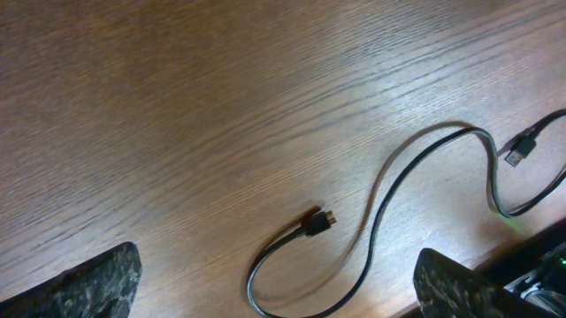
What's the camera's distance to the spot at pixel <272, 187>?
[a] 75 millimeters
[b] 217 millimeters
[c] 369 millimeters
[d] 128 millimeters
b
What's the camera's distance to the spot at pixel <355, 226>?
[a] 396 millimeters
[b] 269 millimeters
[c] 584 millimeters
b
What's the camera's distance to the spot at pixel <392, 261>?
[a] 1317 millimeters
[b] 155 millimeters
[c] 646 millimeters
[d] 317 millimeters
d
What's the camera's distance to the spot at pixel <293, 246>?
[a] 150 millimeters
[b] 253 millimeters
b
